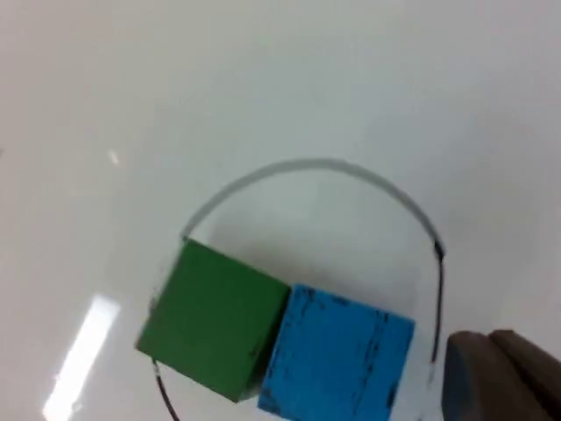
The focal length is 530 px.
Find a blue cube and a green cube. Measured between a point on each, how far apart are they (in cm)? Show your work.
Blue cube: at (337, 361), depth ≈ 20.2 cm
Green cube: at (213, 324), depth ≈ 21.4 cm
Difference across the image ≈ 5.0 cm
Depth difference = 21.4 - 20.2 = 1.2 cm
Total distance = √(difference across the image² + depth difference²) = √(5.0² + 1.2²) = 5.1 cm
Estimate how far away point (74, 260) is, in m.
0.288
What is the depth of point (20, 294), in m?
0.289
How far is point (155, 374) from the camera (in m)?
0.266
